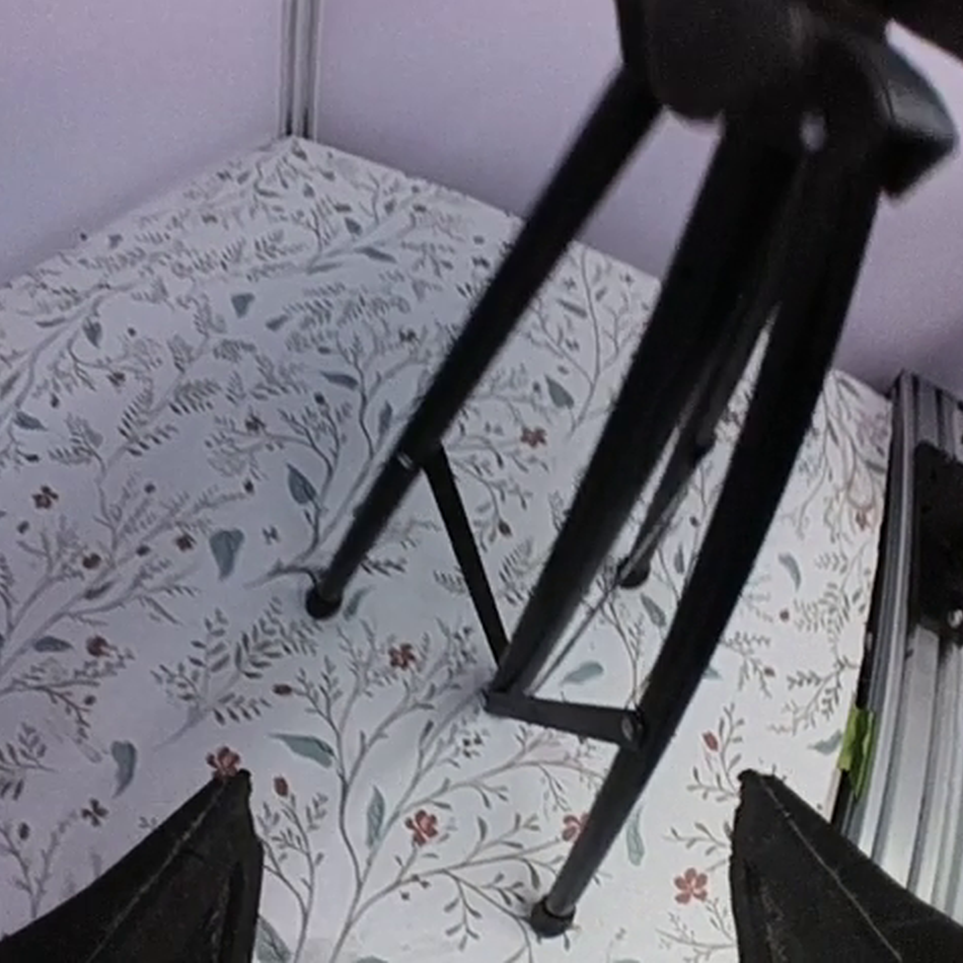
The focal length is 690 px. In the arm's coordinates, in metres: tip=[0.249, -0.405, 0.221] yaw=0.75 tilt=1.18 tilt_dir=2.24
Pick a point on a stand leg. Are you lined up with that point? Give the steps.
Stand leg: pixel (844, 201)
Where the gripper would land, going straight down: (402, 918)
Error right in the image ≈ 0.044 m
Error up in the image ≈ 0.072 m
Image right, in the arm's axes = (cos(yaw), sin(yaw)) = (cos(0.75), sin(0.75)) = (0.732, 0.682)
Image up, in the arm's axes = (-sin(yaw), cos(yaw)) = (-0.682, 0.732)
Move = error right · image right + error up · image up = 0.044 · (0.732, 0.682) + 0.072 · (-0.682, 0.732) = (-0.017, 0.083) m
Target = tip + move = (0.249, -0.405) + (-0.017, 0.083) = (0.232, -0.322) m
Distance to move = √((-0.017)² + 0.083²) = 0.085 m
Lined up (within 0.02 m)? 0.085 ≥ 0.02, so no
